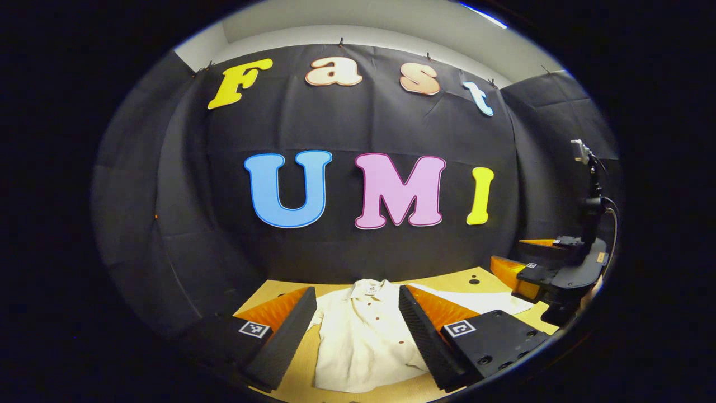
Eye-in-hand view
### Does the camera see the wooden table at 268,291 at a greater distance than the cream button-front shirt at 364,341?
yes

### Does the camera see the spot at 330,274 at a greater distance than the spot at 323,118?
yes

### Does the camera see the spot at 312,332 at a greater distance than the spot at 421,204?
no

### Does the camera see the spot at 285,107 at a greater distance than the spot at 269,288?
no

